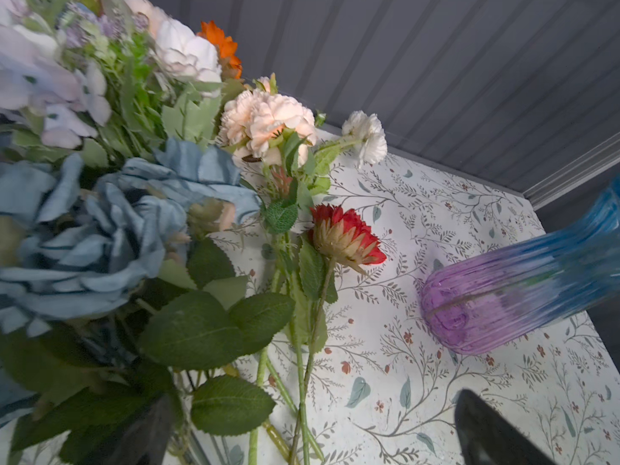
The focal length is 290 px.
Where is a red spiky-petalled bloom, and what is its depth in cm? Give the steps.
Position in the image: (345, 240)
Endpoints: (314, 206), (367, 264)
Apparent size = √((367 − 314)² + (264 − 206)²) = 79 px
Physical size ≈ 8.4 cm
Distance = focal length × physical size ÷ apparent size = 290 × 8.4 ÷ 79 = 30.8 cm
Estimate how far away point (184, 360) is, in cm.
13.1
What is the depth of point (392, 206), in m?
0.447
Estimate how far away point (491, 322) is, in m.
0.305
